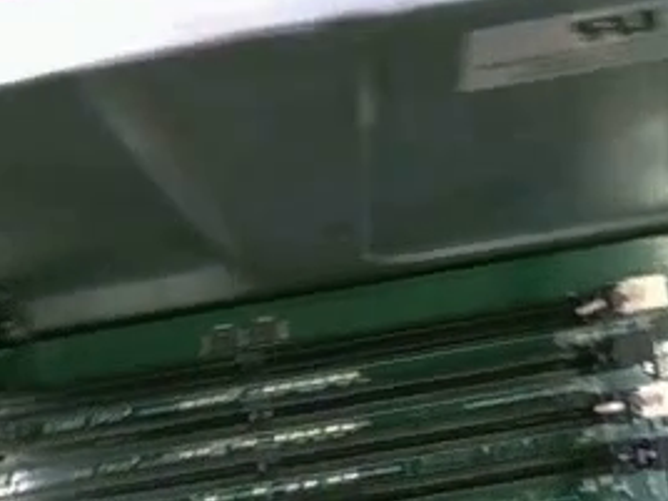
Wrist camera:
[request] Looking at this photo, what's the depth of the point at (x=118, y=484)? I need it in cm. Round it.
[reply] 20 centimetres
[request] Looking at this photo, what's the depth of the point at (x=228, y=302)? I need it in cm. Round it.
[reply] 21 centimetres
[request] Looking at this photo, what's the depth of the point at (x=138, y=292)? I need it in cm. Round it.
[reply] 20 centimetres
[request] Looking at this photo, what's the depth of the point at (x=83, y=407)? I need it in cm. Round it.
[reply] 20 centimetres
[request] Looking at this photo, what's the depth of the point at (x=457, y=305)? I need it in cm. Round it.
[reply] 20 centimetres
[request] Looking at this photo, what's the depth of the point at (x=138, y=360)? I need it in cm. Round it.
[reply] 20 centimetres
